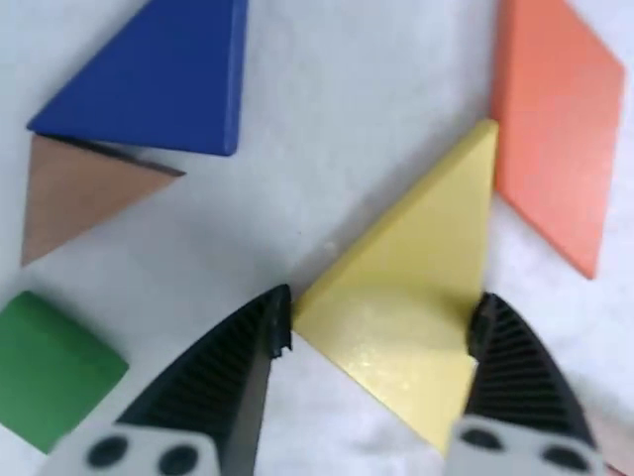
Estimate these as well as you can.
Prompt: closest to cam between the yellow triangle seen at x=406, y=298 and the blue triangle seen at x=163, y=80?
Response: Closer: the blue triangle

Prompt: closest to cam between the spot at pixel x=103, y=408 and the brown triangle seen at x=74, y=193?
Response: Closer: the brown triangle seen at x=74, y=193

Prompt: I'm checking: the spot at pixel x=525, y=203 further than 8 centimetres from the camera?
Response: Yes.

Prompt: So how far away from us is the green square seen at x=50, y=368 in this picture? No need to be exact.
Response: I'd say 12 centimetres.

